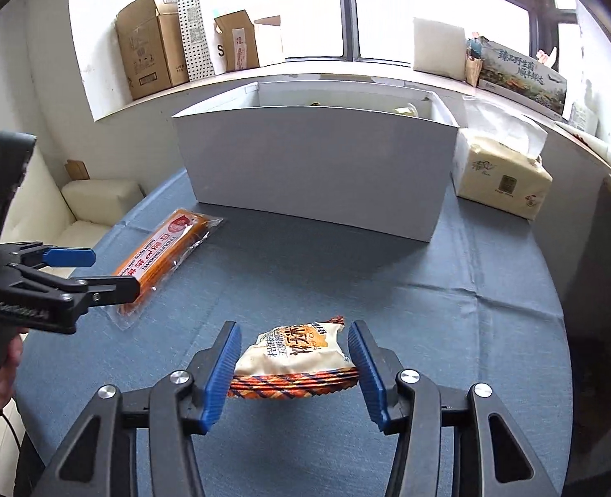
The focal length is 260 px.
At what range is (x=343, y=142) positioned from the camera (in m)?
0.20

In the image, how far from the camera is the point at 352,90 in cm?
33.3

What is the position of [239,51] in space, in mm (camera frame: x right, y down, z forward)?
(-197, -629, 621)

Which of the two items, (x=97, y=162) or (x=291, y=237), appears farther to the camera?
(x=97, y=162)

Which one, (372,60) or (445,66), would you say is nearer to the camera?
(445,66)

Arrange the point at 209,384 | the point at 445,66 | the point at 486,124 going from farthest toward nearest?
the point at 445,66, the point at 486,124, the point at 209,384

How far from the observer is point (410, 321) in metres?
0.18

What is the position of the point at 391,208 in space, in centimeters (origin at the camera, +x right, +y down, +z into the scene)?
(8.0, -3.8, 23.0)

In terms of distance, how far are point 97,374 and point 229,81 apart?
0.51m

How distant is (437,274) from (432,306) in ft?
0.12

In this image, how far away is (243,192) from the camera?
0.28m

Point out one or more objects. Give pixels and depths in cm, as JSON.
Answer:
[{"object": "blue table", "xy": [422, 298], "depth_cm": 19.3}, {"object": "white box", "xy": [317, 168], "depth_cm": 22.8}, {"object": "tissue pack", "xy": [502, 177], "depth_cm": 24.8}]

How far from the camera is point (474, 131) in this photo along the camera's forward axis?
0.867ft

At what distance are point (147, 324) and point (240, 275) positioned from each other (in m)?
0.10

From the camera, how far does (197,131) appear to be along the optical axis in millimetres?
237

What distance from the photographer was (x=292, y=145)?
219mm

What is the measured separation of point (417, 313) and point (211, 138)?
10.04 inches

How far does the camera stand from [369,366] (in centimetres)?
8.3
